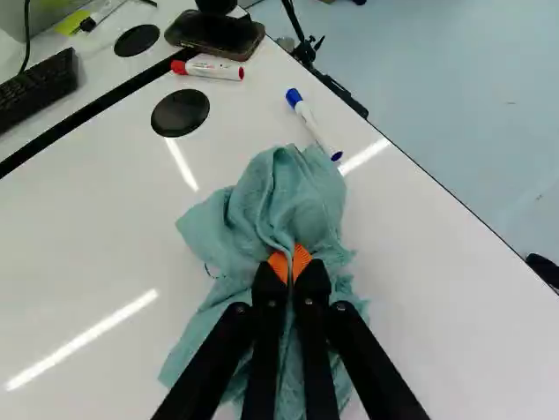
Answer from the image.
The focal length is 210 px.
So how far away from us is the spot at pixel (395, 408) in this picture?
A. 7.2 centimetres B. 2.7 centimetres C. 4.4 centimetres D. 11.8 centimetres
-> A.
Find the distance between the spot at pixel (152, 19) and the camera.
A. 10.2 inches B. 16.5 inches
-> B.
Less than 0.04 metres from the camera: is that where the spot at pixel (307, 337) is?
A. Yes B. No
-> B.
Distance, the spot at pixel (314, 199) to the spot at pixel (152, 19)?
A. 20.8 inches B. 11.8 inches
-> A.
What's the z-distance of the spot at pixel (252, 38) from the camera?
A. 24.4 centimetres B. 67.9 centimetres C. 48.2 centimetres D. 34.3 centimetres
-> D.
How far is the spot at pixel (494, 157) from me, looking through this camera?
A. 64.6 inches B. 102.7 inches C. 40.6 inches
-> C.
